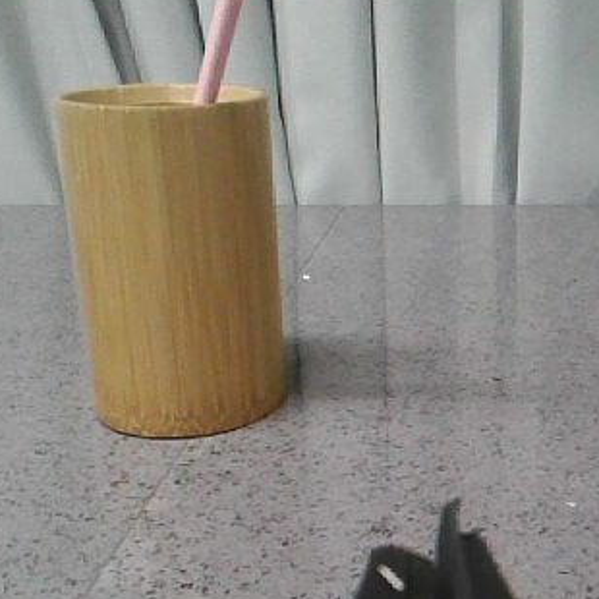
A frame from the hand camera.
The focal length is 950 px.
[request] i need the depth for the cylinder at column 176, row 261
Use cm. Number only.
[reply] 35.5
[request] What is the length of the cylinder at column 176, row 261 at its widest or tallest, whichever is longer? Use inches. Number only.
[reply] 5.9
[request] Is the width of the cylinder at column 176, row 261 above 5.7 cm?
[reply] Yes.
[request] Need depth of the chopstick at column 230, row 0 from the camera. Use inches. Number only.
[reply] 12.8
